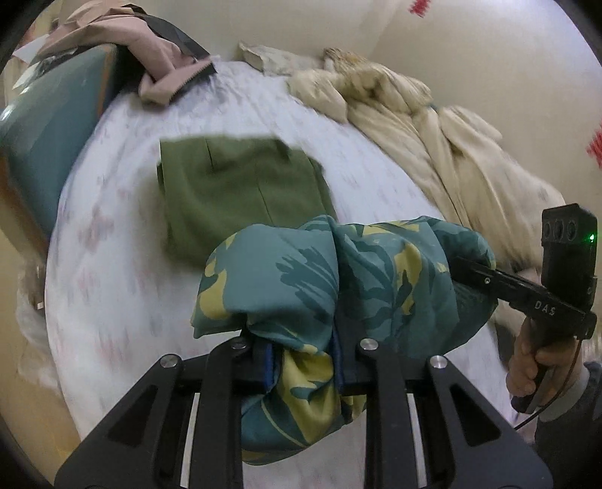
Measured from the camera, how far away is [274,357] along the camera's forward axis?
7.8 cm

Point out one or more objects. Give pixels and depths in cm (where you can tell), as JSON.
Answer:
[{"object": "folded green garment", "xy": [240, 196], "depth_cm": 30.1}, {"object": "cream duvet", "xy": [432, 138], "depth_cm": 68.4}, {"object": "floral bed sheet", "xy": [112, 293], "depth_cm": 21.7}, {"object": "teal headboard", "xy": [49, 143]}]

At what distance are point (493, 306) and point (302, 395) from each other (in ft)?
0.526

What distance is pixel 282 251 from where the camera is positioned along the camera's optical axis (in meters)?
0.090

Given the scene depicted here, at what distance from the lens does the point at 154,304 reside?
0.778 feet

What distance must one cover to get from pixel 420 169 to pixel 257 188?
1.950 ft

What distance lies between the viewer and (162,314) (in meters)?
0.234

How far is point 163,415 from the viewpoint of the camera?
0.135 ft

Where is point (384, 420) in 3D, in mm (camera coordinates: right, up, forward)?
(21, -45, 43)

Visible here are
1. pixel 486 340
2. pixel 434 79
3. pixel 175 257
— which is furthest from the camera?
pixel 434 79

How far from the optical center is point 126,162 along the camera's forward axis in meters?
0.328

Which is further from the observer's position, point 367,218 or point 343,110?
point 343,110

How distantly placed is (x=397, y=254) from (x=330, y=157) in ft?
1.706

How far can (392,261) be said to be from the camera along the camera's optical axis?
10.6 centimetres

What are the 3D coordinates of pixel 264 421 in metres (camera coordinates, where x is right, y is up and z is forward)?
(-0.016, -0.074, 0.073)

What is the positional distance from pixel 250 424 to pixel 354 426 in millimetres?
242

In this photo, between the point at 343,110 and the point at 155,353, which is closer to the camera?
the point at 155,353

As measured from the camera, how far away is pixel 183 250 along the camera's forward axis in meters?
0.229
